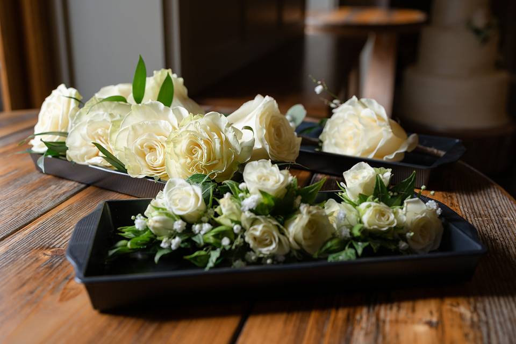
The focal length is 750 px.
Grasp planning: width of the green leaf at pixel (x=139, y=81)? About 1.5 cm
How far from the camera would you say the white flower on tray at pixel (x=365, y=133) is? About 86.8 cm
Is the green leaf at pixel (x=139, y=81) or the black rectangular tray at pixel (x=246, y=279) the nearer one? The black rectangular tray
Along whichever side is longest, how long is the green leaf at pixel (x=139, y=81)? About 5.5 cm
